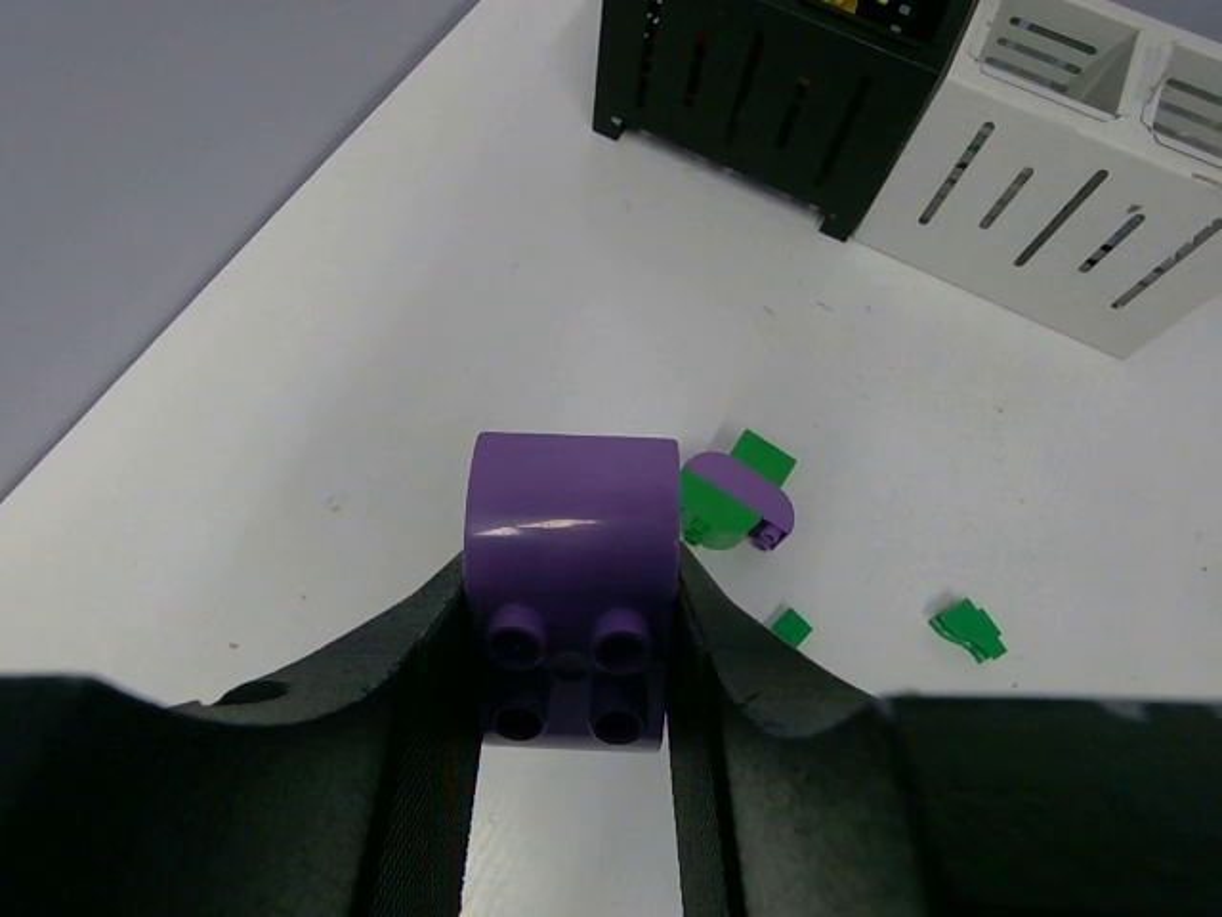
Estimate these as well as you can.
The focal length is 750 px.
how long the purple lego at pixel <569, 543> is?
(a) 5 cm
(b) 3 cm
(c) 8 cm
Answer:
a
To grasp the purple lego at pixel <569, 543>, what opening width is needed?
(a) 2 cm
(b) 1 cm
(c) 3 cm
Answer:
c
